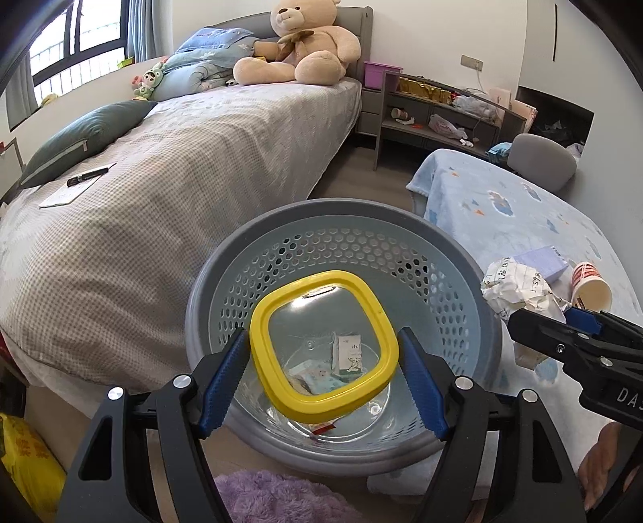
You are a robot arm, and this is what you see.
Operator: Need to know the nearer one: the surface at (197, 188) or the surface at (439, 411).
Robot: Should be the surface at (439, 411).
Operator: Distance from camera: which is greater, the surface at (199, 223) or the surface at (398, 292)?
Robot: That would be the surface at (199, 223).
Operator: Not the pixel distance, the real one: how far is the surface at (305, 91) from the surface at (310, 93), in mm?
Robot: approx 22 mm
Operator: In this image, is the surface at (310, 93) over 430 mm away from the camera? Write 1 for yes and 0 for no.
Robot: 1
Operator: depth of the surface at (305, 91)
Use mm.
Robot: The camera is 698 mm from the surface at (305, 91).
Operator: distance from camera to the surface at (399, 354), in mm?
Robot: It's roughly 106 mm from the lens.
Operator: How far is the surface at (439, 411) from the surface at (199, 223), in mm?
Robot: It comes to 427 mm.
